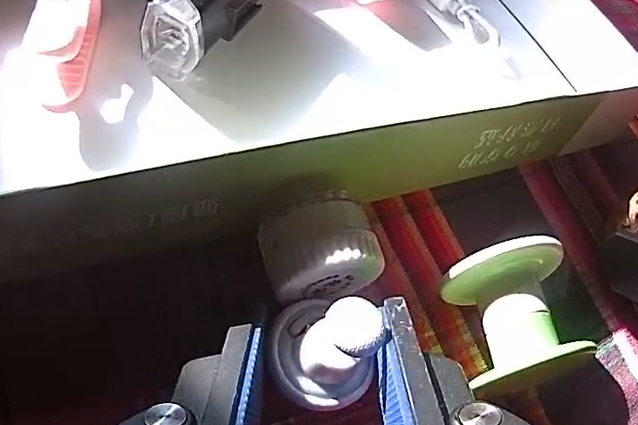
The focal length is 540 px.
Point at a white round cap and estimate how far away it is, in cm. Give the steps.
Location: (320, 257)
Endpoints: (263, 260), (374, 233)
Span in pixels = √((374 - 263)² + (260 - 233)²) = 114 px
Physical span ≈ 2.6 cm
Distance = focal length × physical span / span in pixels = 540 × 2.6 / 114 = 12.3 cm
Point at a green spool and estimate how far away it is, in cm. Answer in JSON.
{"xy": [517, 309], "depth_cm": 11.9}
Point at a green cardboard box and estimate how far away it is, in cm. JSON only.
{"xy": [233, 187], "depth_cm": 11.9}
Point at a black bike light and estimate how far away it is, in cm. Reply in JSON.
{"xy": [216, 3], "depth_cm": 15.9}
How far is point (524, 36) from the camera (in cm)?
22.2
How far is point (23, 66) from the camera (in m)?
0.159
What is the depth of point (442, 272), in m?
0.148
